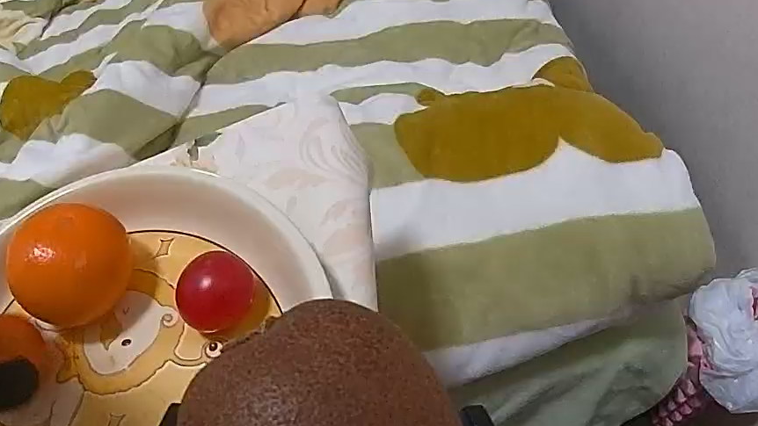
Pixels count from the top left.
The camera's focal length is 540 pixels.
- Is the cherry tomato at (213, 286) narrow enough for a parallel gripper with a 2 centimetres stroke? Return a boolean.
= False
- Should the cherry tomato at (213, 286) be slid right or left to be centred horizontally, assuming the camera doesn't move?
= right
